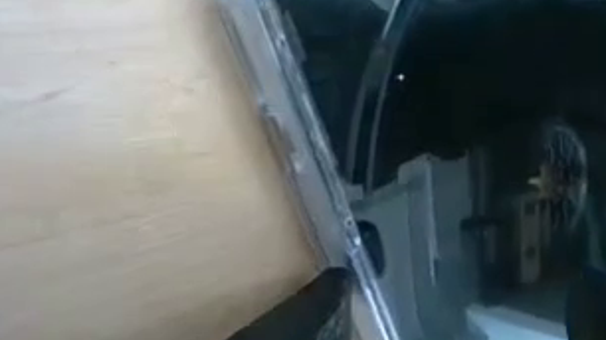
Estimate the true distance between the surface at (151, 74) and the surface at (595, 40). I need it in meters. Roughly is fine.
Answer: About 0.13 meters.
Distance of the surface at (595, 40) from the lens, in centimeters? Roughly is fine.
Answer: About 17 centimeters.
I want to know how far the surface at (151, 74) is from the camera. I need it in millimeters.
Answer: About 87 millimeters.
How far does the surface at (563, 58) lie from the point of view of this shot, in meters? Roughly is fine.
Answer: About 0.16 meters.
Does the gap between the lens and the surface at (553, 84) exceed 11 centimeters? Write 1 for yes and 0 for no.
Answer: 1
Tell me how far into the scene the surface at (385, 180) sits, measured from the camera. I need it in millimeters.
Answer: About 118 millimeters.
